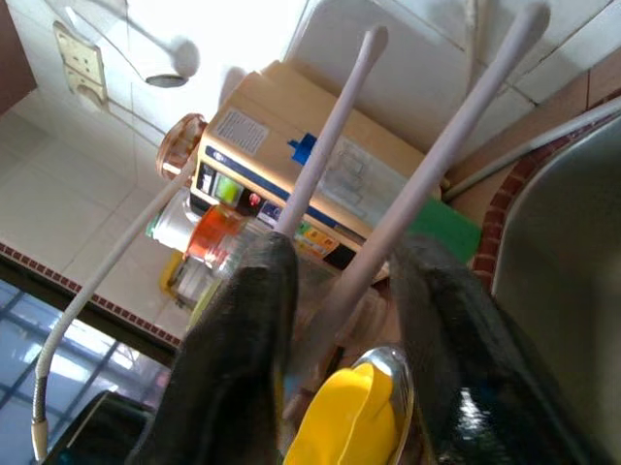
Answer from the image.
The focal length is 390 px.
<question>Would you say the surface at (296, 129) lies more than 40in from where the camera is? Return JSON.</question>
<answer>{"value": false}</answer>
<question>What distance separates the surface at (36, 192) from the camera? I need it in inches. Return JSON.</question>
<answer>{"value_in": 36.8}</answer>
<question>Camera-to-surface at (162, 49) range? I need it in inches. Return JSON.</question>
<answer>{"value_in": 23.1}</answer>
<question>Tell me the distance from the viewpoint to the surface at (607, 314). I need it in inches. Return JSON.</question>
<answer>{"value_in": 14.3}</answer>
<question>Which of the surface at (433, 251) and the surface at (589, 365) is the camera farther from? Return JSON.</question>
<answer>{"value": "surface at (589, 365)"}</answer>
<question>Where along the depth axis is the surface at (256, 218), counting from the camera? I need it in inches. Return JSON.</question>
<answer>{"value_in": 19.2}</answer>
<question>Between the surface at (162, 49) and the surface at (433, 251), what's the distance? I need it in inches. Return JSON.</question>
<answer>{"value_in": 24.8}</answer>
